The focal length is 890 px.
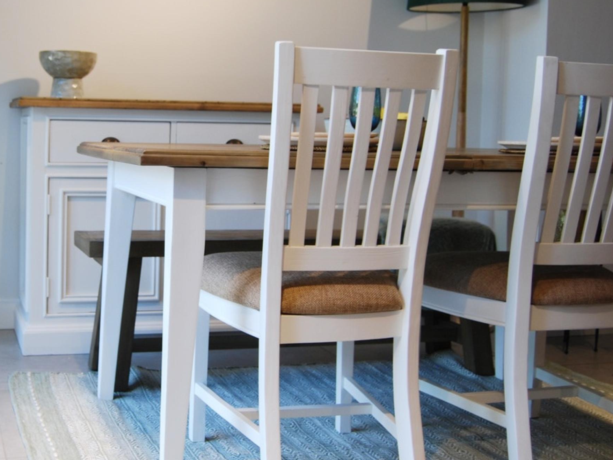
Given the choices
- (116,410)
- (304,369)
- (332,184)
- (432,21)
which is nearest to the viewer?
(332,184)

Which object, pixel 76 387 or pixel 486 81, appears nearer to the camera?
pixel 76 387

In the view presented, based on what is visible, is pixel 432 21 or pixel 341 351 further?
pixel 432 21

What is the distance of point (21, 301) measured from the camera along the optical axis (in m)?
3.30

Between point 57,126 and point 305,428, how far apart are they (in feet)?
4.45

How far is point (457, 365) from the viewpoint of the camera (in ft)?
9.75

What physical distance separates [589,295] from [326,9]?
205 centimetres

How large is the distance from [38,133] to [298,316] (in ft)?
5.27

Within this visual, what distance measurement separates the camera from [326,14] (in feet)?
11.8

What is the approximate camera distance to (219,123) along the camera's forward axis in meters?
3.10

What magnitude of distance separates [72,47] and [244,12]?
68 cm

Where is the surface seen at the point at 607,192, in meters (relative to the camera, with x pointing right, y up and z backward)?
(0.72, 0.09, -2.11)

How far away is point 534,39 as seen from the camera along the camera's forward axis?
344 centimetres

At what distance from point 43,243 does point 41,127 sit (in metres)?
0.39

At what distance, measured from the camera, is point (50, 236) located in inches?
118

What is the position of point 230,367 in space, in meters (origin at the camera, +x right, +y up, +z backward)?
(-0.25, -0.45, -2.90)

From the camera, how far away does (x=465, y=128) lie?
3.58m

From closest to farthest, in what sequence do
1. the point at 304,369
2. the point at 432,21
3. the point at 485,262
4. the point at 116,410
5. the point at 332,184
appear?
the point at 332,184, the point at 485,262, the point at 116,410, the point at 304,369, the point at 432,21

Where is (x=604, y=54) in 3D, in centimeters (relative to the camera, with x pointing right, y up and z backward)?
(113, 67, -338)

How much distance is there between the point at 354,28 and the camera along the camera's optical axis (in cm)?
361

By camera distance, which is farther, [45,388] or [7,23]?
[7,23]

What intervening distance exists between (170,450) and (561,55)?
2269 millimetres

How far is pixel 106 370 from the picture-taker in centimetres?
245
